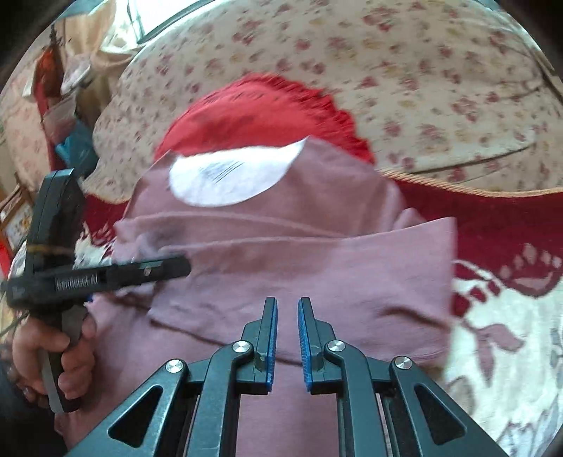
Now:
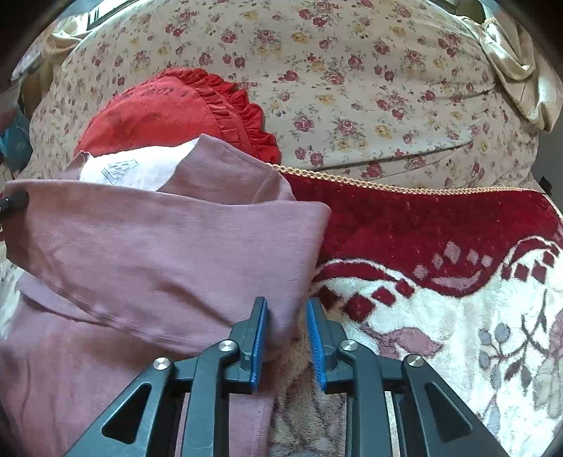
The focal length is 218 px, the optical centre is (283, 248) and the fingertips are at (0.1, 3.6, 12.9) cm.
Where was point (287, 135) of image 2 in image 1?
[379, 140]
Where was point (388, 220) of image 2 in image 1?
[476, 222]
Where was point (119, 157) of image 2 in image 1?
[217, 157]
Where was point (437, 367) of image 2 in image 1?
[519, 362]
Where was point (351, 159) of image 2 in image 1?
[439, 164]
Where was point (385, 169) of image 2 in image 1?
[468, 173]
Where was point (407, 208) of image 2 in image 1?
[491, 211]
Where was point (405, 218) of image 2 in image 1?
[490, 221]
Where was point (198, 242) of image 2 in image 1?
[332, 247]
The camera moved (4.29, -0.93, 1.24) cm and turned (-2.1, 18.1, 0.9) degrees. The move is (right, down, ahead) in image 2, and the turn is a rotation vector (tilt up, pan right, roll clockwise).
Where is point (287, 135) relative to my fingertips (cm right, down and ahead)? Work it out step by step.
Same point in image 1: (379, 140)
Lens distortion: too large to triangulate
Depth ≈ 28.0 cm
Right of the camera ≈ 0.6 cm
Down from the camera ≈ -16.1 cm
Offset = (right, down, depth) - fingertips = (0.6, -16.1, 28.0) - (0.1, 3.6, 12.9) = (0.5, -19.7, 15.1) cm
Between the fingers? no
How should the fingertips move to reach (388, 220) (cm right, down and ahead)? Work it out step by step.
Same point in image 1: (476, 222)
Lens distortion: too large to triangulate
Depth ≈ 23.5 cm
Right of the camera ≈ 12.5 cm
Down from the camera ≈ -3.4 cm
Offset = (right, down, depth) - fingertips = (12.5, -3.4, 23.5) - (0.1, 3.6, 12.9) = (12.4, -7.0, 10.6) cm
Between the fingers? no
